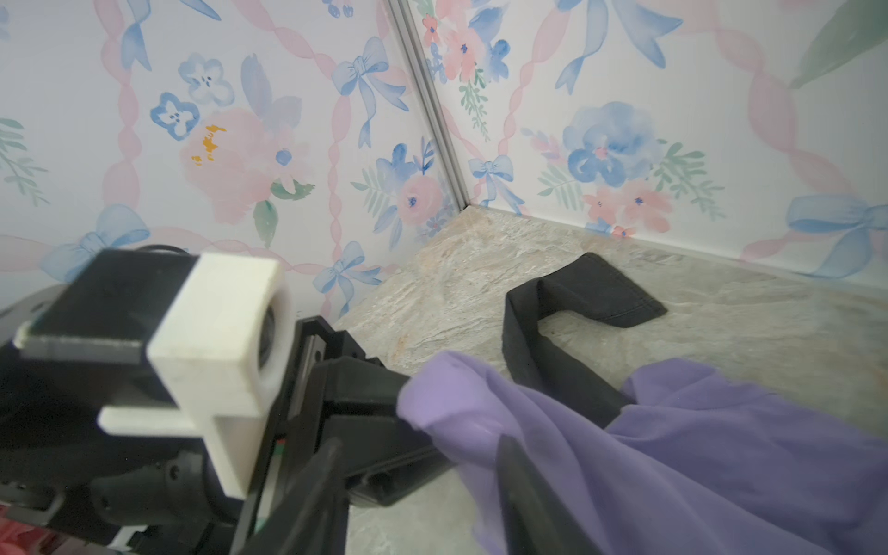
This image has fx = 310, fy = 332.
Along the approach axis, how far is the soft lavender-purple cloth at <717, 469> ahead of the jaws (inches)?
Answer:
about 4.1 inches
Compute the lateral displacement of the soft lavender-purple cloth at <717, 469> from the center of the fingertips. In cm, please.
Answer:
25.6 centimeters right
